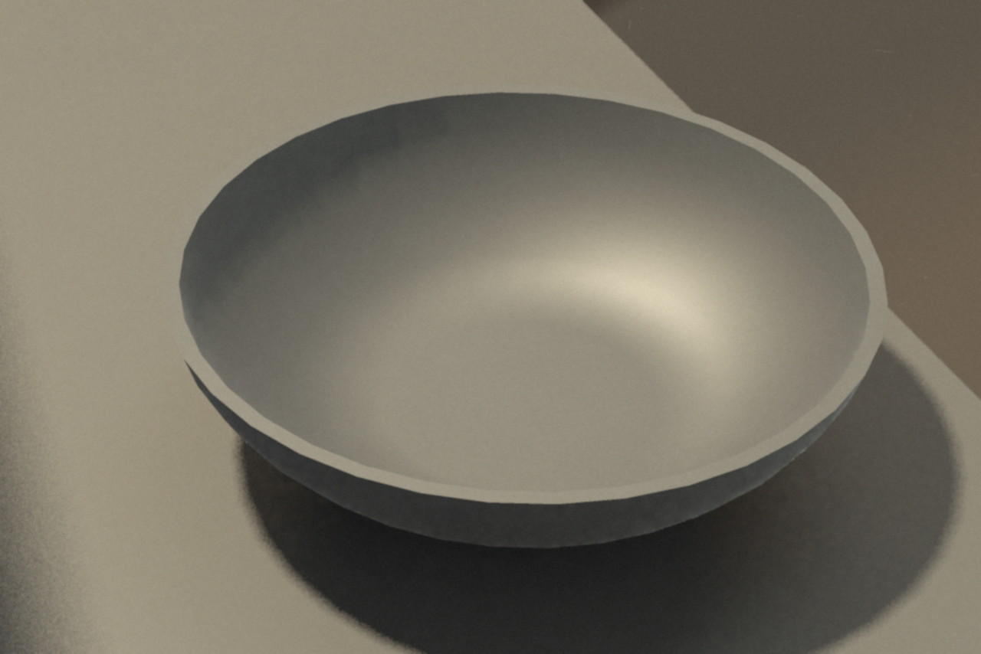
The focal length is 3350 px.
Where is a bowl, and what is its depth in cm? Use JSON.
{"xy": [523, 310], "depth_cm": 61.3}
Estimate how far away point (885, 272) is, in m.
2.192
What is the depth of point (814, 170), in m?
2.289
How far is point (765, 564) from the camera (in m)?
0.562
